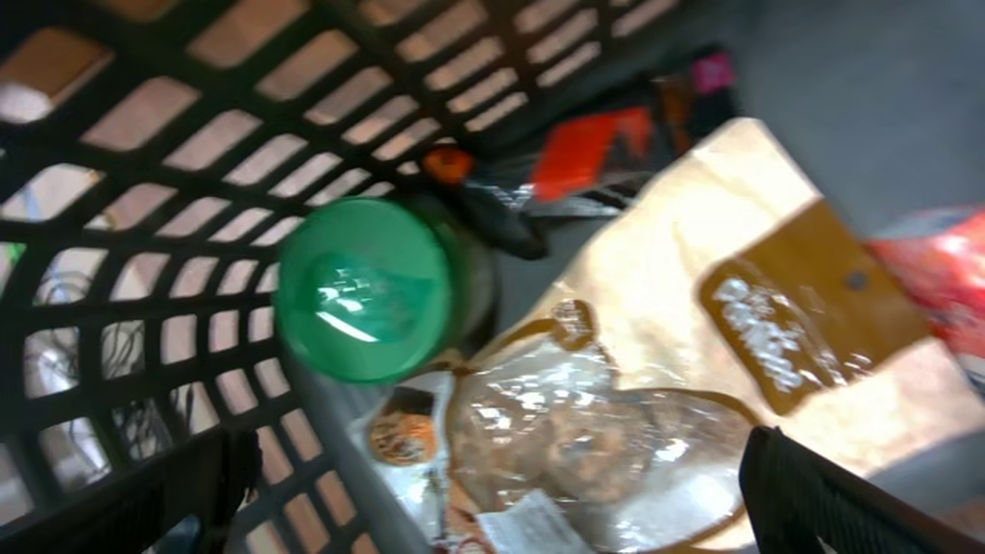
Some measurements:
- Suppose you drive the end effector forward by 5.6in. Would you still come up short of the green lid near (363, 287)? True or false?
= false
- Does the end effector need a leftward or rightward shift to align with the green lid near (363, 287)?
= left
